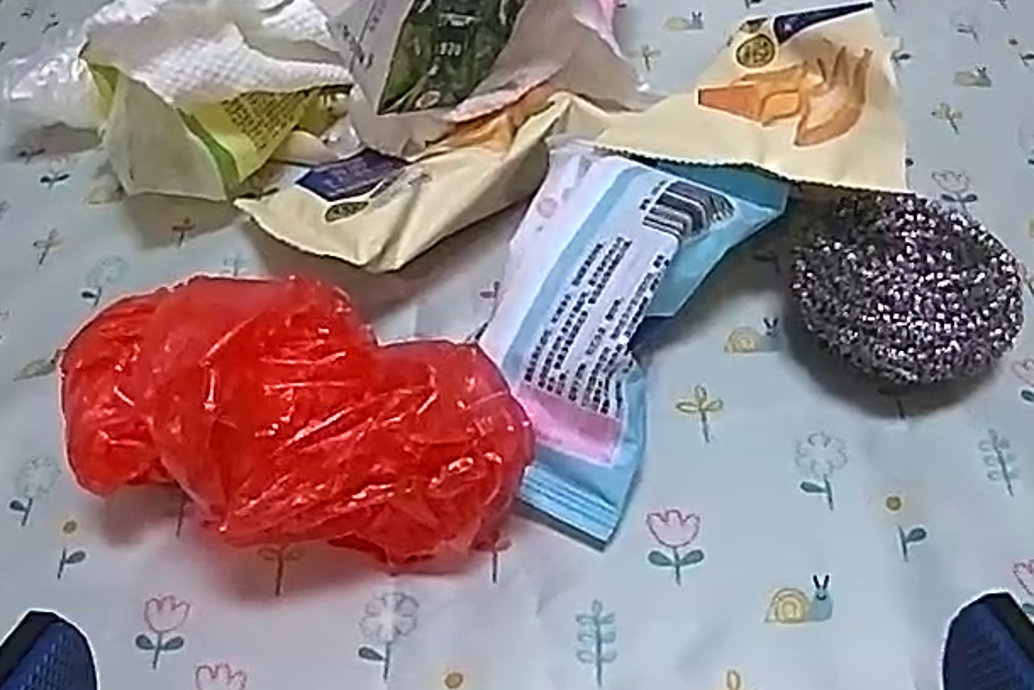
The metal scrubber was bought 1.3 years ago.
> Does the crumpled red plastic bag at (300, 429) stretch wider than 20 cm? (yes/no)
No
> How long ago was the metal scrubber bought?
1.3 years ago
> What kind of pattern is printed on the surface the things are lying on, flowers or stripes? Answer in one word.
Flowers
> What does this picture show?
A crumpled red plastic bag, a metal scrubber and several empty-looking wrappers lie on a pale surface printed with flowers and snails, with two dark gripper tips at the bottom corners.
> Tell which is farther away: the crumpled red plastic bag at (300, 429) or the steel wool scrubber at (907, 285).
steel wool scrubber
